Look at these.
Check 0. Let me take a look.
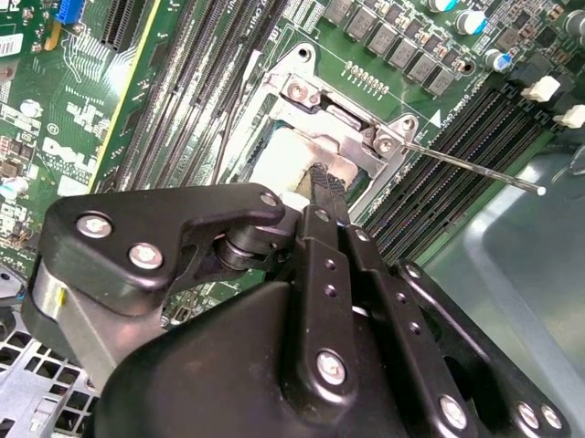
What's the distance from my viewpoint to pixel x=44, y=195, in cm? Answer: Estimated at 18.5 cm.
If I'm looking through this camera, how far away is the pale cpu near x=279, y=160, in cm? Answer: 16.5 cm.
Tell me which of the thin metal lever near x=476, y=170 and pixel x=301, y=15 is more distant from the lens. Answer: Farther: pixel x=301, y=15
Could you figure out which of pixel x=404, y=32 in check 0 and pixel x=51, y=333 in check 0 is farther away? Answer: The more distant is pixel x=404, y=32 in check 0.
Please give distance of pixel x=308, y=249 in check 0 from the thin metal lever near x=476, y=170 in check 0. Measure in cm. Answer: Straight line: 6.7 cm.
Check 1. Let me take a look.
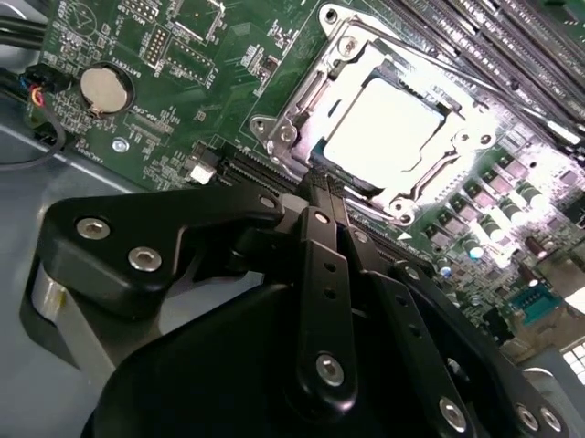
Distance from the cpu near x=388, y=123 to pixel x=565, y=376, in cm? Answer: Close to 17.5 cm.
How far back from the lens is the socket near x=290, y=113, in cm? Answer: The depth is 16.4 cm.
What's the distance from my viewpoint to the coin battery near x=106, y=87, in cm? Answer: About 15.7 cm.
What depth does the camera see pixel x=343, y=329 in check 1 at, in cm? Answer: Roughly 7.3 cm from the viewpoint.
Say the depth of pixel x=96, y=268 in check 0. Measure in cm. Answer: 6.4 cm from the camera.
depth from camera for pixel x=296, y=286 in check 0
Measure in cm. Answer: It's roughly 8.4 cm from the lens.
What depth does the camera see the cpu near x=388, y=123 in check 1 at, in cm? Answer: The depth is 16.2 cm.
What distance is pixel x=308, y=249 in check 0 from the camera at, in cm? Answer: Roughly 9.5 cm.
